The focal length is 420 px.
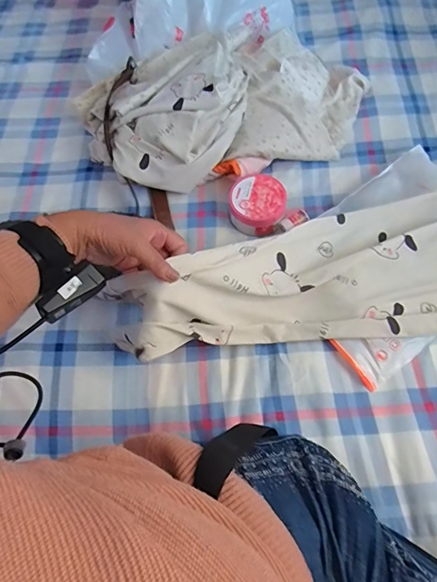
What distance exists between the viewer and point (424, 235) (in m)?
0.60

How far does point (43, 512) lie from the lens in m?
0.17

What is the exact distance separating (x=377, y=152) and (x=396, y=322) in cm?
33.6

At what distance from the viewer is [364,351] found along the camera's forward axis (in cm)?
56.6

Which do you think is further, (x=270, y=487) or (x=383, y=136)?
(x=383, y=136)

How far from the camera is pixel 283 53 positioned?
0.74 metres

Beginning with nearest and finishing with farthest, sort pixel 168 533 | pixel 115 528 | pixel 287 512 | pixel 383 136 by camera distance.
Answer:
1. pixel 115 528
2. pixel 168 533
3. pixel 287 512
4. pixel 383 136

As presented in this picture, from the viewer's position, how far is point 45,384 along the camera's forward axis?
0.55 meters

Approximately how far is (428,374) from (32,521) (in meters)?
0.53

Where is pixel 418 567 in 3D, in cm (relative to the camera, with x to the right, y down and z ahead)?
(17.6, 24.3, 36.8)

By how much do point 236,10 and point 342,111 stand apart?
28.7 centimetres

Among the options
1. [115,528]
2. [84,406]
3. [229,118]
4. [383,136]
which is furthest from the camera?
[383,136]

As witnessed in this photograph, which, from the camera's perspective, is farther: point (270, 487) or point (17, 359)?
point (17, 359)

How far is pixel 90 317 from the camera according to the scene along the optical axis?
23.36 inches

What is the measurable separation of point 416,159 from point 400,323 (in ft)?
0.96

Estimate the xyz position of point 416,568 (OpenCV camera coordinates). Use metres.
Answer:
(0.173, 0.243, 0.366)

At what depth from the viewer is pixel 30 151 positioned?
758 mm

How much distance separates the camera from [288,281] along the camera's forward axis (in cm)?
57.4

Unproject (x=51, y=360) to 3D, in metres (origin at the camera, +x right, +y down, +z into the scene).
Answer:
(-0.226, 0.094, 0.566)

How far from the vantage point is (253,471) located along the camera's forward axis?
1.234ft

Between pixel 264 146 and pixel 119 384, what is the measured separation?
43.1 centimetres

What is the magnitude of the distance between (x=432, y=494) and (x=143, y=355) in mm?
376

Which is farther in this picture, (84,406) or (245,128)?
(245,128)
